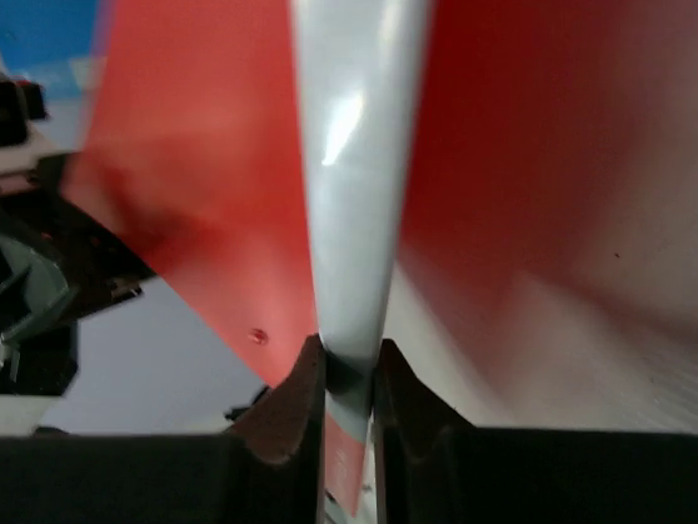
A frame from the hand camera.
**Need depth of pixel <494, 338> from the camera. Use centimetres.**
Its depth is about 20.6 cm.

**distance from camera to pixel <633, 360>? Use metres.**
Somewhere near 0.132 m.

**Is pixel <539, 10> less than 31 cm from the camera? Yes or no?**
Yes.

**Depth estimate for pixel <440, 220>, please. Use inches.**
About 8.9 in from the camera.

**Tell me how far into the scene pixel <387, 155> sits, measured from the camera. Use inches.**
Maybe 3.4 in.

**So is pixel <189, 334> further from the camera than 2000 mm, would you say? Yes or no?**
No.

